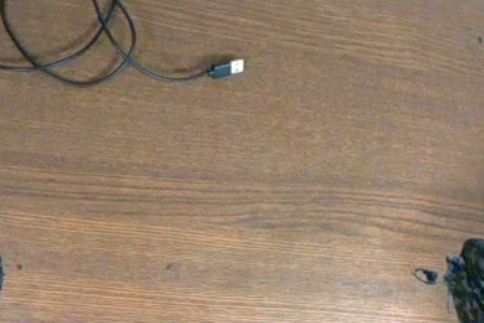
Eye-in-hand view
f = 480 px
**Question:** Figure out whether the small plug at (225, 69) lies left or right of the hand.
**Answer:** left

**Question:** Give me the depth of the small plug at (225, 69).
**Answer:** 0.432 m

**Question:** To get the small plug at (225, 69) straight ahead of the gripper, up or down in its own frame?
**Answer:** down

